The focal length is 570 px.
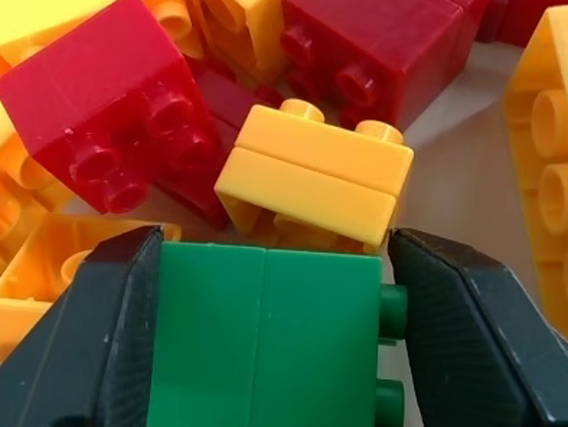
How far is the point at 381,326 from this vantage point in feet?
0.308

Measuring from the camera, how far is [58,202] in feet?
0.410

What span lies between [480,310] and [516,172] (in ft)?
0.199

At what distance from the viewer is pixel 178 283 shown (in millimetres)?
96

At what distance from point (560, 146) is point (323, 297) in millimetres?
52

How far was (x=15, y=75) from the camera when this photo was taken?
10.1 centimetres

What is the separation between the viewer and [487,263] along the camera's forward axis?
0.085m

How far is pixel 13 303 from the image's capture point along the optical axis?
0.336 ft

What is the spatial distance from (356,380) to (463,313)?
2.1 centimetres

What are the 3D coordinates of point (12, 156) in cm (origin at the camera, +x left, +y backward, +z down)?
(5.4, -10.9, -1.1)

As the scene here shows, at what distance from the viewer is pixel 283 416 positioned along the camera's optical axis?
8.7cm

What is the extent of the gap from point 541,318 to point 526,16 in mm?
83

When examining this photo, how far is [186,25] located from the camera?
12.3 centimetres

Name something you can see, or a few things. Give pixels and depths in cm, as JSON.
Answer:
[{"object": "green block", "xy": [268, 348], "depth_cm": 9.0}]

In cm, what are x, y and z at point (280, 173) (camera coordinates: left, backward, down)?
(0.1, -10.1, -0.7)

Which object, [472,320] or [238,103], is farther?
[238,103]
